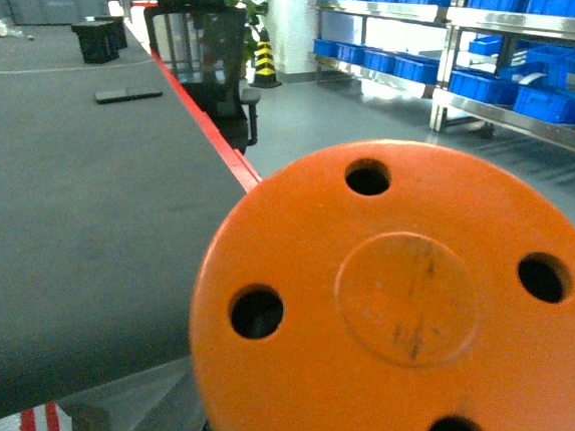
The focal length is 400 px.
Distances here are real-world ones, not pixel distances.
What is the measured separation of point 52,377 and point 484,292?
1.419 feet

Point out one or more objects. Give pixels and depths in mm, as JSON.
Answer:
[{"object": "round orange cap", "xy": [405, 307], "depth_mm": 69}]

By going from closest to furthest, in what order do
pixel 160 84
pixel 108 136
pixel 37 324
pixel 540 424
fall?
pixel 540 424 → pixel 37 324 → pixel 108 136 → pixel 160 84

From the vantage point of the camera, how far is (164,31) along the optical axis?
2.005 metres

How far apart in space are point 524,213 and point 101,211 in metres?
0.595

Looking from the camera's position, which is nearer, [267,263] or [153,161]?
[267,263]

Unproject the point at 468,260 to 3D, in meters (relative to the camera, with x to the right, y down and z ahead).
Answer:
(0.033, 0.008, 0.072)

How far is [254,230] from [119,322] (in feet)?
1.255

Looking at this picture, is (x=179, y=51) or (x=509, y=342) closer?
(x=509, y=342)

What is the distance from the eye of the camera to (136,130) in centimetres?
89.0

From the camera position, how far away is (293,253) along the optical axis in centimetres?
7.7

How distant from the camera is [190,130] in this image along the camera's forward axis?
891 mm

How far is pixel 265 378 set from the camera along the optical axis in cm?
6.7

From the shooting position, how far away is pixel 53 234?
1.748ft

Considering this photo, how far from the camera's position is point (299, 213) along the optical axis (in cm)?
8.1

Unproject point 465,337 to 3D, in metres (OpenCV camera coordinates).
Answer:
(0.030, 0.021, 0.066)

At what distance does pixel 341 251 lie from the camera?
0.076 m

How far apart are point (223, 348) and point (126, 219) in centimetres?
53.8
